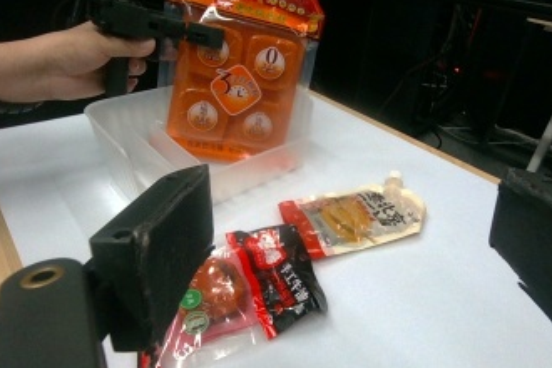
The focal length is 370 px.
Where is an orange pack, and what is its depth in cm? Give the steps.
Location: (236, 81)
Opposite edges: (176, 64), (311, 66)
Span in pixels = sqrt((311 - 176)^2 + (66 - 64)^2) = 135 px
Physical span: about 16.8 cm
Distance from the camera = focal length * physical span / span in pixels = 370 * 16.8 / 135 = 46.0 cm
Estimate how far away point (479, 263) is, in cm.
37.3
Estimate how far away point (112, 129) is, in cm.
41.7
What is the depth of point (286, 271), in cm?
32.0
